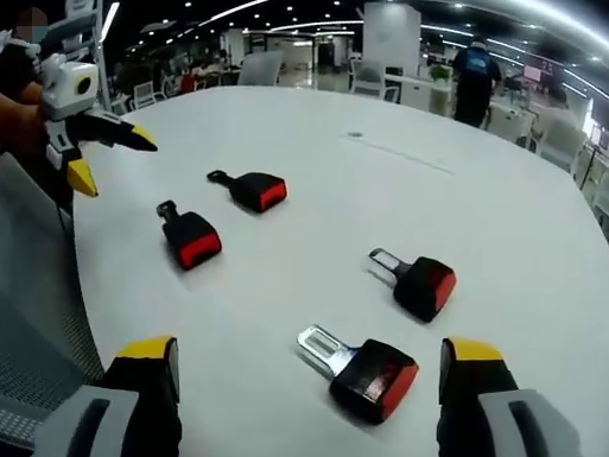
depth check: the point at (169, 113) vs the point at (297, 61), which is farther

The point at (297, 61)

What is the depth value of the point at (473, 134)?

73.4 cm

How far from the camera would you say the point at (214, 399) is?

14.1 cm

